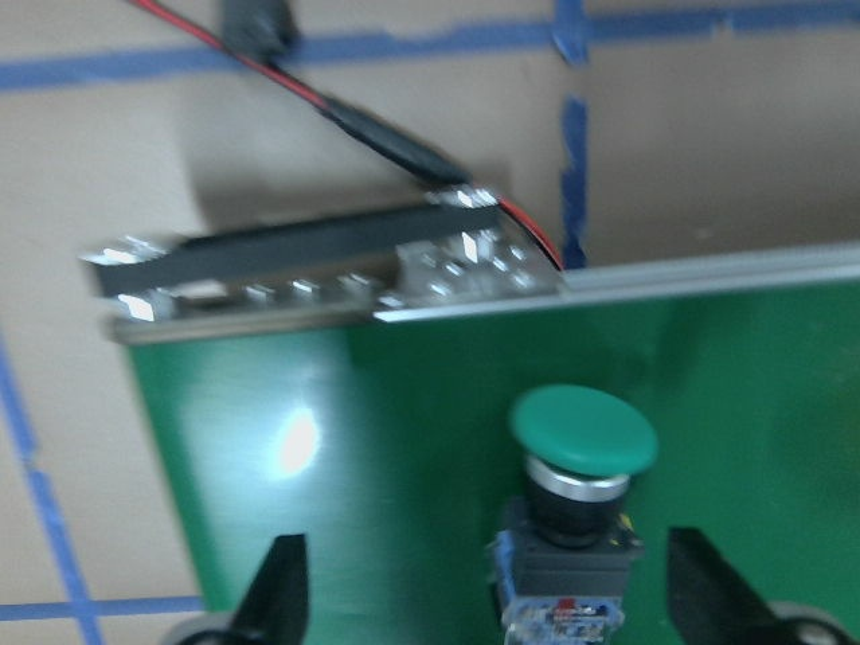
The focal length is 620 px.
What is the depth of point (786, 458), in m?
0.194
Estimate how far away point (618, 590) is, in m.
0.193
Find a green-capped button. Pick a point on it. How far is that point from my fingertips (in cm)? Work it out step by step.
Where the fingertips would meet: at (482, 548), depth ≈ 16.0 cm
Green-capped button: at (583, 430), depth ≈ 18.1 cm
Forward = object depth - fingertip depth = 18.1 - 16.0 = 2.1 cm
Right of the fingertips ≈ 3.1 cm
Down from the fingertips ≈ -2.7 cm
Distance = √(forward² + right² + down²) = √(2.1² + 3.1² + (-2.7)²) = 4.6 cm
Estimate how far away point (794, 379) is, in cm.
18.5
